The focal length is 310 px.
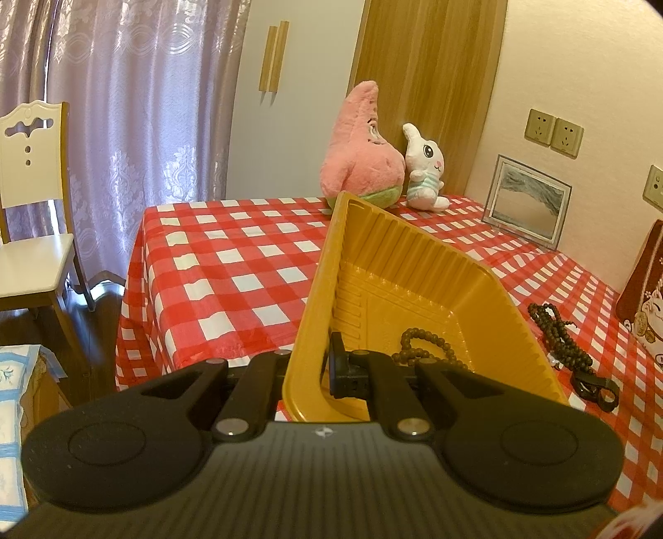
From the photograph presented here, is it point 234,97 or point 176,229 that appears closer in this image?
point 176,229

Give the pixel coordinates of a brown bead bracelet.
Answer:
(427, 352)

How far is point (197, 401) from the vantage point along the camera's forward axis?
67 mm

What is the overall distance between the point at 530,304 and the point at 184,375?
46.6 centimetres

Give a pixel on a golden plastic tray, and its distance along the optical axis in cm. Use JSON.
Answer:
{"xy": [415, 265], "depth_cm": 33.1}

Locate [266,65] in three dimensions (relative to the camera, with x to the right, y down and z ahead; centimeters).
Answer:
(-17.1, -58.2, 76.4)

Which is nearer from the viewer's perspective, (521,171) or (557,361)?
(557,361)

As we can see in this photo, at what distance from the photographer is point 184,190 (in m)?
1.238

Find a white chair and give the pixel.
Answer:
[33,232]

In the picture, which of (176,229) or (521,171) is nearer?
(176,229)

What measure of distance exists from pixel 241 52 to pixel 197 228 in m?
1.006

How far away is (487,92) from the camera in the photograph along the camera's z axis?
2.318 feet

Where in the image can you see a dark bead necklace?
[560, 336]

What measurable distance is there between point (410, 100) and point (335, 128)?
0.729 feet

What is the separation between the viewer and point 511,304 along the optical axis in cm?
27.1

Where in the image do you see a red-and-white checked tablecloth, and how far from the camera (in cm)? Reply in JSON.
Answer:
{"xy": [231, 265], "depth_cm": 33.7}

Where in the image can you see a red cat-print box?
[646,281]

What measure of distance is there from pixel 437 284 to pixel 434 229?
272 mm

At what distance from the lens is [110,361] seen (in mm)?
944

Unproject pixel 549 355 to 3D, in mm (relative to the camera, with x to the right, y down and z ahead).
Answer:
(283, 116, 301)

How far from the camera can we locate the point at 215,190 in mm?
1285

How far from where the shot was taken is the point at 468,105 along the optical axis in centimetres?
69.5

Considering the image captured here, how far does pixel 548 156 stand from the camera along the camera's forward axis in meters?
0.628
